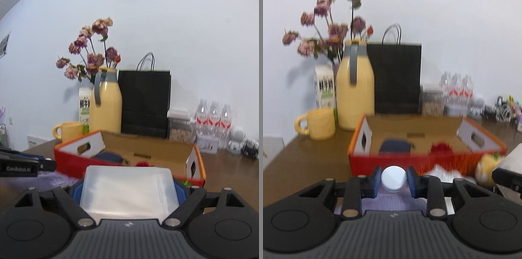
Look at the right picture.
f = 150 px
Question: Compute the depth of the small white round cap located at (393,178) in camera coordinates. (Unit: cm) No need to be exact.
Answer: 13

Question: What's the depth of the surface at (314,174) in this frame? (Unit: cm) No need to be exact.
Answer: 28

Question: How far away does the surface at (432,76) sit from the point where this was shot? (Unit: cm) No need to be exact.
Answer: 71

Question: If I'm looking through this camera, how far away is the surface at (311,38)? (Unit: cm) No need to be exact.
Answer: 46

